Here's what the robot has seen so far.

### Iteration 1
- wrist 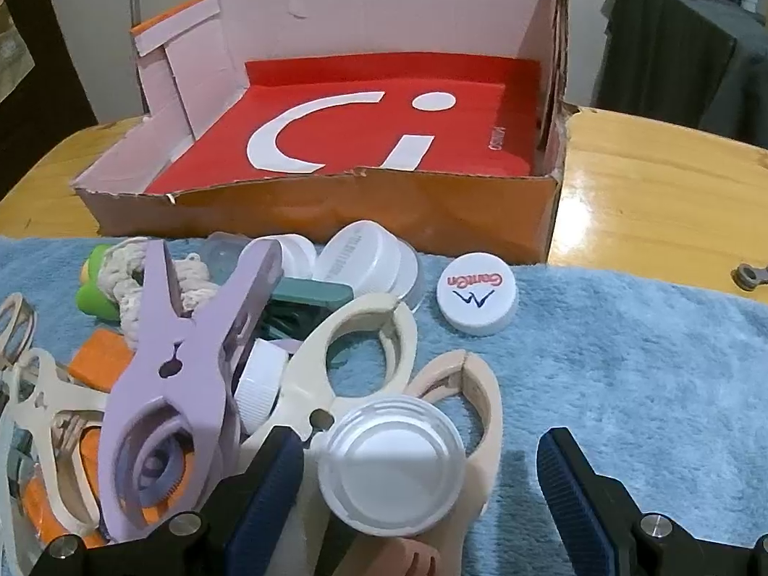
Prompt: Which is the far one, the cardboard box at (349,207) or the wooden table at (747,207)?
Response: wooden table


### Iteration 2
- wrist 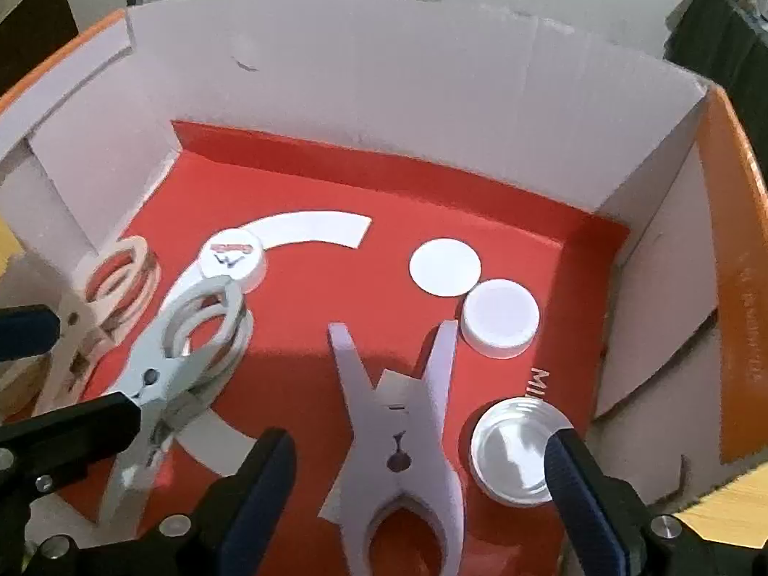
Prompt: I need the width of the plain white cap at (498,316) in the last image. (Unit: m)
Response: 0.032

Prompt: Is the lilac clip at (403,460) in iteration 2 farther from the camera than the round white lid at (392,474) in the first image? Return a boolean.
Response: True

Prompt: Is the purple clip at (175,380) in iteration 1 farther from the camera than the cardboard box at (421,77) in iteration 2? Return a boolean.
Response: False

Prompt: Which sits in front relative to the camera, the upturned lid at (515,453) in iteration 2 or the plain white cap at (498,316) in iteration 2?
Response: upturned lid

